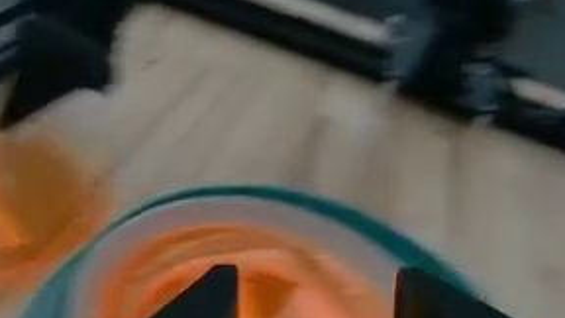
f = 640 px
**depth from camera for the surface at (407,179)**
About 56.7 cm

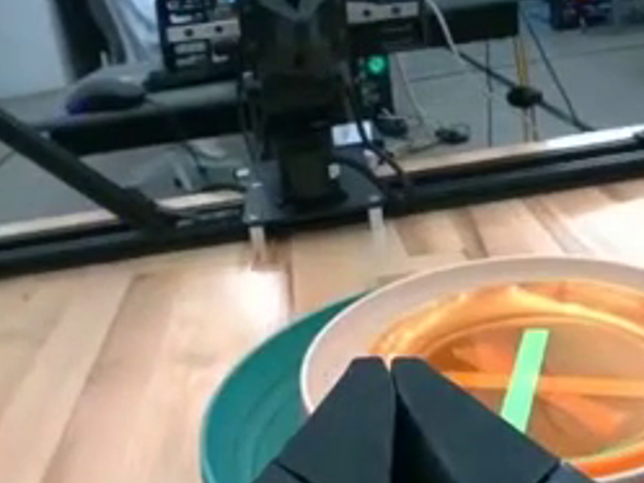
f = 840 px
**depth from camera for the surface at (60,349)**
About 60.0 cm

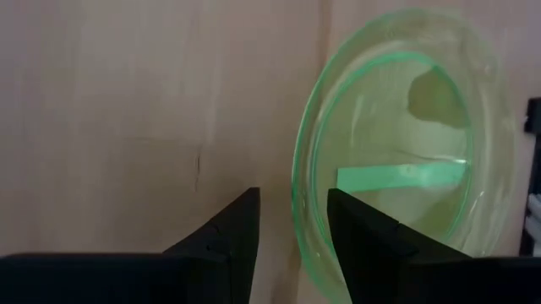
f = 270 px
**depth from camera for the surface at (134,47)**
About 8.8 cm

